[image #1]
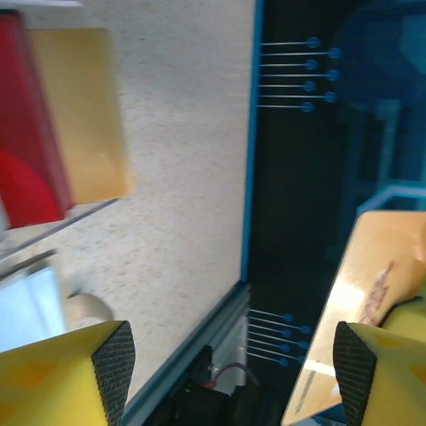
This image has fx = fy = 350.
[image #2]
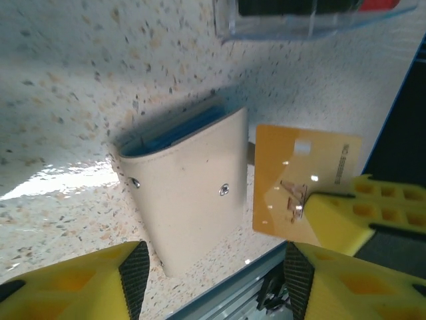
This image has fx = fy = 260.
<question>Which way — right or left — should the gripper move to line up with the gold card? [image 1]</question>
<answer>left</answer>
